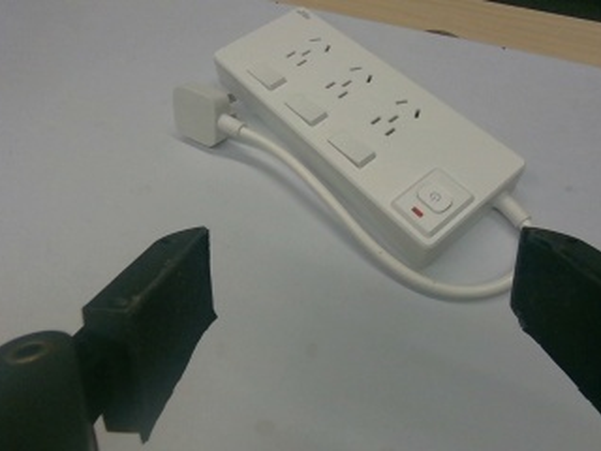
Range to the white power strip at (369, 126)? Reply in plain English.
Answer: The white power strip at (369, 126) sits about 25.0 cm away.
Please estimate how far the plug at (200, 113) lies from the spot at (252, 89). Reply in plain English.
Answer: Close to 3.9 cm.
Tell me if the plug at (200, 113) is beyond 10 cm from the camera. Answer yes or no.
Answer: yes
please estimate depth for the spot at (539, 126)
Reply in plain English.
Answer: The camera is 26.7 cm from the spot at (539, 126).
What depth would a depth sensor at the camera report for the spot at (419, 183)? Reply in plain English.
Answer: Around 22.4 cm.
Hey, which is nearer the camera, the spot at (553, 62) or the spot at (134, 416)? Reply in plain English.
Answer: Pretty sure it's the spot at (134, 416).
